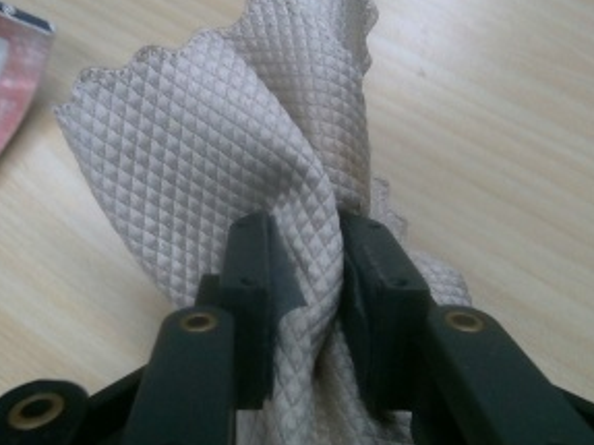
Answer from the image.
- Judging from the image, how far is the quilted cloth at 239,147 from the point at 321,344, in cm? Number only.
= 4.3
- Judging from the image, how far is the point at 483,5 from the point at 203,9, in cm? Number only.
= 14.1
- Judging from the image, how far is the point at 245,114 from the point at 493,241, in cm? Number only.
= 12.7
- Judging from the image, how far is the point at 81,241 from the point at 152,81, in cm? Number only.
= 8.9
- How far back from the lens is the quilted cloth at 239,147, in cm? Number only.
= 9.2
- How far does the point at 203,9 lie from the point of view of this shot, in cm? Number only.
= 21.0
